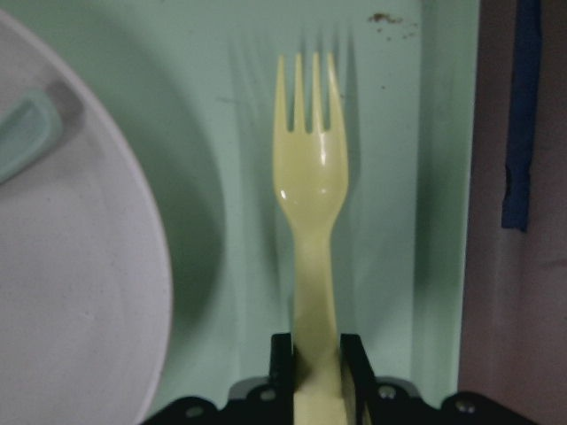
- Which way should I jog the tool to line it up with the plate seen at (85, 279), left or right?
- left
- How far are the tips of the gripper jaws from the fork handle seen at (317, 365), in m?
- 0.016 m
